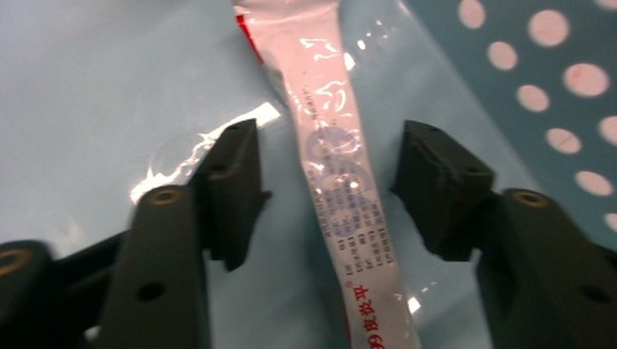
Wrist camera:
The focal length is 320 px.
(1) what depth is the basket near (553, 66) at
Measure in cm.
Solution: approximately 7.7 cm
(2) How far do you reckon the sachet near (342, 181) is from pixel (182, 250)? Measure in cm.
Solution: approximately 4.7 cm
(3) For this image, determine the depth of pixel (534, 105). Measure in cm.
Solution: approximately 8.8 cm
(4) Can you tell how far pixel (140, 99) is from the camera? Measure in cm.
Solution: approximately 10.8 cm
(5) distance from camera to the sachet near (342, 181)? Measure in cm.
Solution: approximately 9.0 cm
(6) If I'm looking through this camera, how far away is pixel (224, 42)? Measure in cm.
Solution: approximately 10.8 cm
